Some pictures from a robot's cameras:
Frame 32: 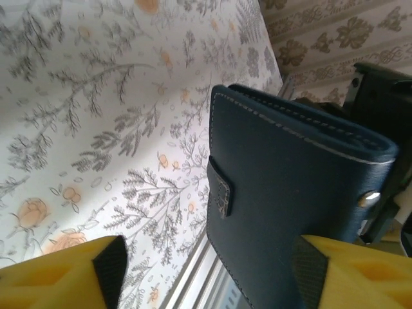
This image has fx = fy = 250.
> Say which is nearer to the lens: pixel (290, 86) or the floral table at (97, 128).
floral table at (97, 128)
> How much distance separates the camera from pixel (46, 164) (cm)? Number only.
17.4
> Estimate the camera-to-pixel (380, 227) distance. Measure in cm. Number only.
15.4
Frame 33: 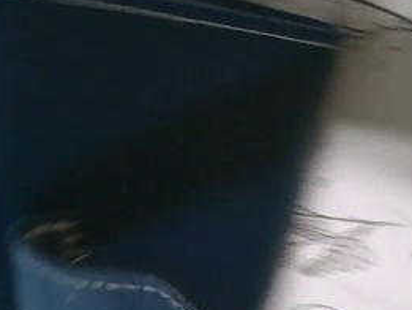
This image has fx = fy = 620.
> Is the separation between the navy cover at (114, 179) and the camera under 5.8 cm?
No
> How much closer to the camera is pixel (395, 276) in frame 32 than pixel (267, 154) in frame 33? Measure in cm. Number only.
7.4
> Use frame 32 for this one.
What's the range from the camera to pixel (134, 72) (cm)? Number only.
24.5
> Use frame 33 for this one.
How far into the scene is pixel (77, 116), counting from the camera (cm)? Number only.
11.0
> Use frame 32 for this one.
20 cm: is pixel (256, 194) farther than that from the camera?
No
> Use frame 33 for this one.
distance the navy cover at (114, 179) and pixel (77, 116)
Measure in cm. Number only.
1.6
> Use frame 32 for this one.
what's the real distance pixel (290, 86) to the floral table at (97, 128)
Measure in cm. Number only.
56.4
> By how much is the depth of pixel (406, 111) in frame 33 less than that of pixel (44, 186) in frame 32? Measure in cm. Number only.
4.0
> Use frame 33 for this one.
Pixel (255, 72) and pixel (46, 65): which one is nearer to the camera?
pixel (46, 65)
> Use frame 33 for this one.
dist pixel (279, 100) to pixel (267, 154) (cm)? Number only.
1.2
